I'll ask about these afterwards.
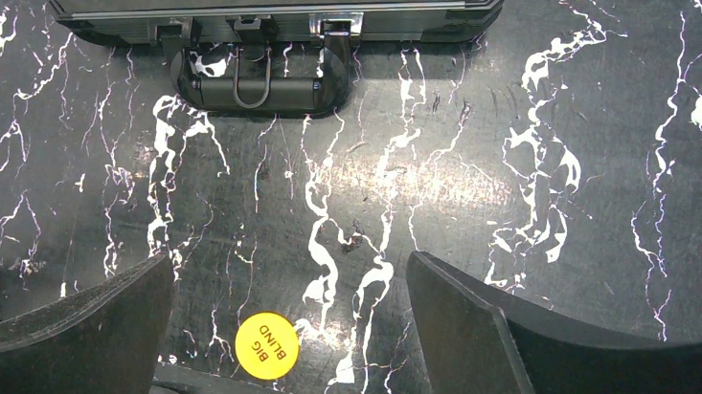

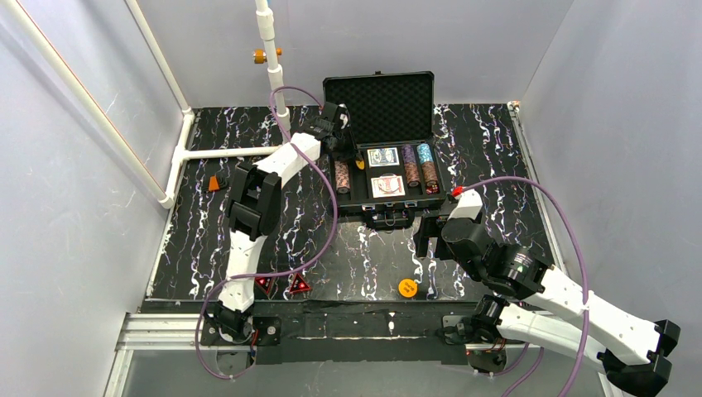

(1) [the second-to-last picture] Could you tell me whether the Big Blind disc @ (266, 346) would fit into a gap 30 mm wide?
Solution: No.
